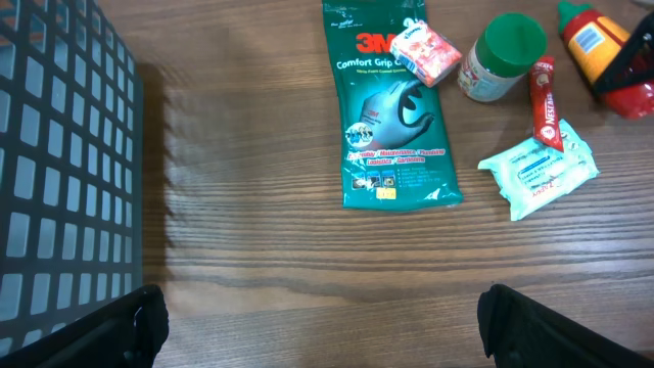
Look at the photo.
- What distance separates the surface at 79,317 from the camera? Answer in a sentence.
- I'd estimate 24.7 cm.
- I want to know how far the surface at 560,110 is from the surface at 416,117. Tell me briefly.
- ~19.3 cm
- At what distance from the camera does the surface at 501,127 appear? Tell me briefly.
- About 41.5 cm from the camera.
